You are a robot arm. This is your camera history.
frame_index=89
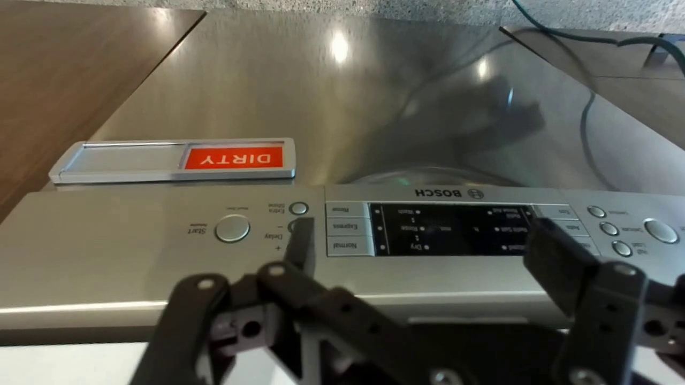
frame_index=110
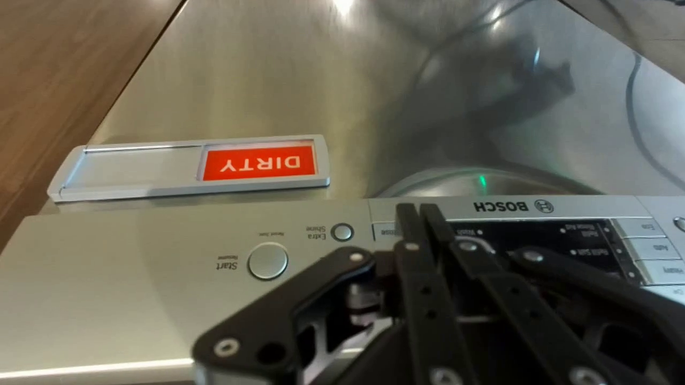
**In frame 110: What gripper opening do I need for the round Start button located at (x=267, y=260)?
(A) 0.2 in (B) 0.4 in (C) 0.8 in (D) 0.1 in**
(C) 0.8 in

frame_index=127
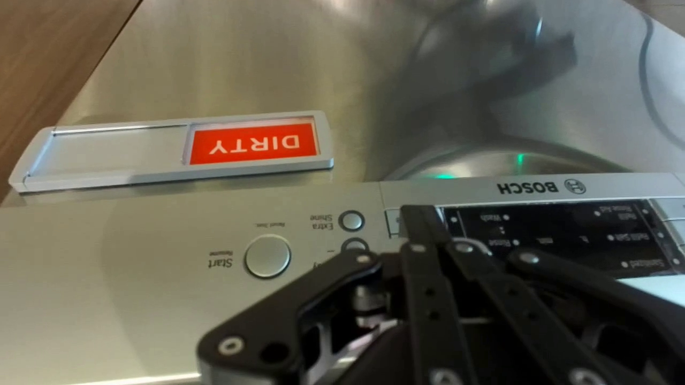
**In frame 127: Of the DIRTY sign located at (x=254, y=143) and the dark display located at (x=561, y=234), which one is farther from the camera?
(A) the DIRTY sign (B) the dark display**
(A) the DIRTY sign

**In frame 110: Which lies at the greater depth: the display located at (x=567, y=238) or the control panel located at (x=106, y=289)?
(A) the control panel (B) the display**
(B) the display

